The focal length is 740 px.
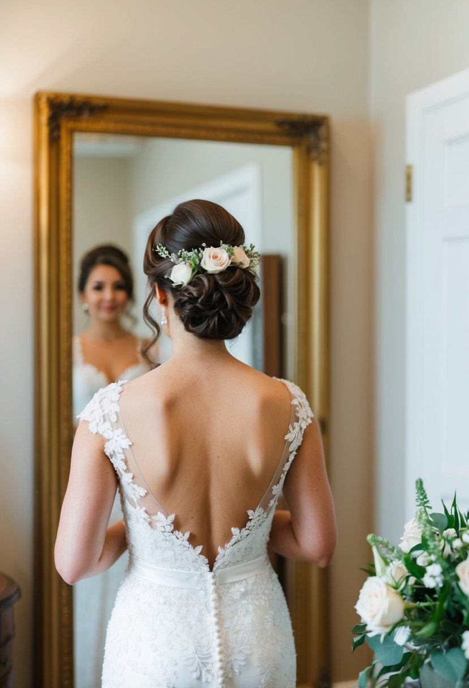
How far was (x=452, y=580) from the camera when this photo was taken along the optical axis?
1125mm

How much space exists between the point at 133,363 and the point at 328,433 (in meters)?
0.82

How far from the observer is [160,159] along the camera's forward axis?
2480 millimetres

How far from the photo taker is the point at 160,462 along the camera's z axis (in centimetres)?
148

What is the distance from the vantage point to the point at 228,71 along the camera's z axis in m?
2.63

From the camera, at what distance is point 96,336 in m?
2.42

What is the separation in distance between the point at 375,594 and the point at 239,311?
627mm

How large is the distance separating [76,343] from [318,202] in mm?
1031

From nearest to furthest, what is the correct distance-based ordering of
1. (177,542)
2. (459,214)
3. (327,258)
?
(177,542), (459,214), (327,258)

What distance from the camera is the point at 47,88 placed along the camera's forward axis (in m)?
2.40

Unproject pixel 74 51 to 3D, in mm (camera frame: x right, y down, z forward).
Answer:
(-528, -964, 2428)

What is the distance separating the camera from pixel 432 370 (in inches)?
95.1

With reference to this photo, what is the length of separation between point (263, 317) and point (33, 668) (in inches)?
55.9

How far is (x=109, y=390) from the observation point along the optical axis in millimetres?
1546

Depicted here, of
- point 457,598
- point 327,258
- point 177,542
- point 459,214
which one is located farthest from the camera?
point 327,258

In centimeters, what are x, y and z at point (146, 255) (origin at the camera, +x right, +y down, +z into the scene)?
(-19, -19, 157)

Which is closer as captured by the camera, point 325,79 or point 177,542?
point 177,542

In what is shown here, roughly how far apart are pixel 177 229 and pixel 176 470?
49 centimetres

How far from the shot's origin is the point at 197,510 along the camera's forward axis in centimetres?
154

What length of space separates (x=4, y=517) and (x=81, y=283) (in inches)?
31.7

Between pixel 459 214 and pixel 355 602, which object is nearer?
pixel 459 214

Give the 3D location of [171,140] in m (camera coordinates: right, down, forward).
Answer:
(-0.21, -0.70, 2.52)

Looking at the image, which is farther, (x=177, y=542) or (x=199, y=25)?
(x=199, y=25)
